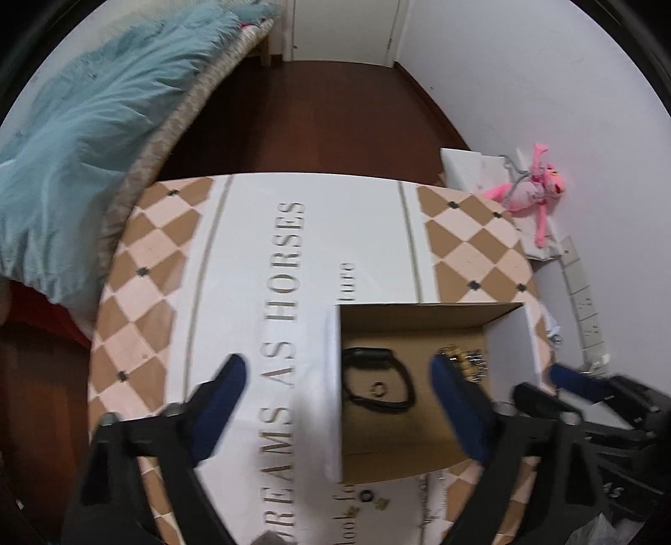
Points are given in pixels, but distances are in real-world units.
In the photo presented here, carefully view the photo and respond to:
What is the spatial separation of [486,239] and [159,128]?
0.609 metres

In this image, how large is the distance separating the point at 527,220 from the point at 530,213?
29 millimetres

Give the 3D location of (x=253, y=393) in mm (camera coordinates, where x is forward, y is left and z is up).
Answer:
(204, 73, -95)

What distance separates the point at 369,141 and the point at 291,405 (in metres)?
1.173

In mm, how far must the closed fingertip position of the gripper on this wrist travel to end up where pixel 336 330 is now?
32

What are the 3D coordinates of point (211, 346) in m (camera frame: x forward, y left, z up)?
(0.215, 0.116, -0.057)

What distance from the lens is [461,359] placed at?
0.720 ft

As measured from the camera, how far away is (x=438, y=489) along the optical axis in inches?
6.95

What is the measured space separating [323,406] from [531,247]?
2.627 feet

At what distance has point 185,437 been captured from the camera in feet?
0.197

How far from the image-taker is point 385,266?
0.879 ft

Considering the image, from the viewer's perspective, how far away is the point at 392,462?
0.158 meters

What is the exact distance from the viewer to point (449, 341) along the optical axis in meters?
0.238

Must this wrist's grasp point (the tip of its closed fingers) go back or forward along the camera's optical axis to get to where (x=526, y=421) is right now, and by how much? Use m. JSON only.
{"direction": "back", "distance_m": 0.071}

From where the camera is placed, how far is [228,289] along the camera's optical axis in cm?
24.0

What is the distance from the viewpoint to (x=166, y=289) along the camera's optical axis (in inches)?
9.07

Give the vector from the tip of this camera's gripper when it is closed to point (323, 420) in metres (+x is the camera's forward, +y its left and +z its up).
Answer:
(0.070, 0.011, -0.082)

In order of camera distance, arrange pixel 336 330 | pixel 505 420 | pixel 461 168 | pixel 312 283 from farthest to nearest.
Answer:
pixel 461 168, pixel 312 283, pixel 336 330, pixel 505 420

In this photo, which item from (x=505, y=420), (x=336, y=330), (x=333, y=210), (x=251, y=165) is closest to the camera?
(x=505, y=420)

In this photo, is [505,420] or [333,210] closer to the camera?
[505,420]

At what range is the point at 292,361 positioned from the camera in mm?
220

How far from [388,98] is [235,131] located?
0.979 meters

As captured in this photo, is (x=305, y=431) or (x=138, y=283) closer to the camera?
(x=305, y=431)

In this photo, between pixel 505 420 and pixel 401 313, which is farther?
pixel 401 313

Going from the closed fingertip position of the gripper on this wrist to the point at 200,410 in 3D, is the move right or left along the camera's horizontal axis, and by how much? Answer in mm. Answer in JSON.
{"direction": "left", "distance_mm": 45}

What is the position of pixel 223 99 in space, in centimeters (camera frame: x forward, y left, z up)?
(115.4, 68.5, 112.9)

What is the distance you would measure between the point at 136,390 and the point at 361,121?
1.384m
